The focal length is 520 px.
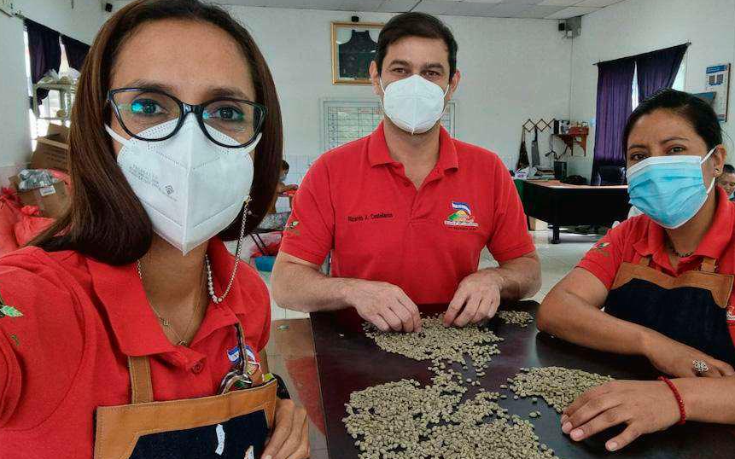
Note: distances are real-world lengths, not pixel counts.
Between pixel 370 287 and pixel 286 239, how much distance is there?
1.87 ft

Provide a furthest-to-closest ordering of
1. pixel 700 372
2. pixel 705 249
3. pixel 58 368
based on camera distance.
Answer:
1. pixel 705 249
2. pixel 700 372
3. pixel 58 368

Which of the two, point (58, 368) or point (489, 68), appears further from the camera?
point (489, 68)

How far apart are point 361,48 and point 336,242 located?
7531mm

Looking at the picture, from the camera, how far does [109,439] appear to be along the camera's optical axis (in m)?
0.75

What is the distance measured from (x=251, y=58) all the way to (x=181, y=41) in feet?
0.50

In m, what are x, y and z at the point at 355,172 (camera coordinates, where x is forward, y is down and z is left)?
(2.01, -0.22, 0.05)

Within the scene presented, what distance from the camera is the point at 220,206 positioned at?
1.03m

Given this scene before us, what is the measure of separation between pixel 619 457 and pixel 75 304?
898 millimetres

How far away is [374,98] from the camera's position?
9004 mm

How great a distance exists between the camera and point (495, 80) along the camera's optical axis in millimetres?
9359

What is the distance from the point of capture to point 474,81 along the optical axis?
30.5 ft

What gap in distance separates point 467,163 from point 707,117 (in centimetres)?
83

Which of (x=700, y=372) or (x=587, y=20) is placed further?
(x=587, y=20)

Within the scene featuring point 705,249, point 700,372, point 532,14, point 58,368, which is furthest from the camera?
point 532,14

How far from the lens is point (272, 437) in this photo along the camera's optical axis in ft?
3.01

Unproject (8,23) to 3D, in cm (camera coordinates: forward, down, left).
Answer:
(512, -198, 345)

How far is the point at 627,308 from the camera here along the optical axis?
1537 mm

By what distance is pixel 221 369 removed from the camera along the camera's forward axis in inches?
39.0

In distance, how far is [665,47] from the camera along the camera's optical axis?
725cm

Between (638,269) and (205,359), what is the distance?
127 centimetres

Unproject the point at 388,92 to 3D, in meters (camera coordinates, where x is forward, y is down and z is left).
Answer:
(2.00, -0.53, -0.08)

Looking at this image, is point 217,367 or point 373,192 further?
point 373,192
